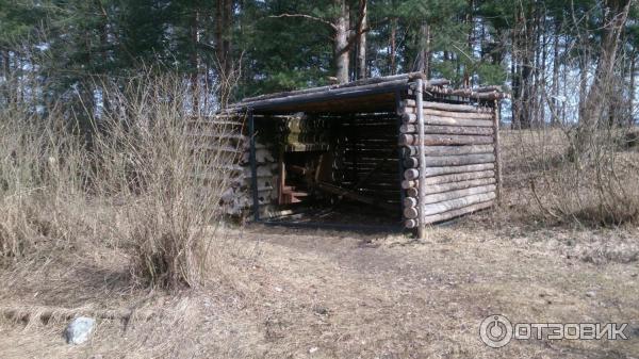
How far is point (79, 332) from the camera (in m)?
4.723
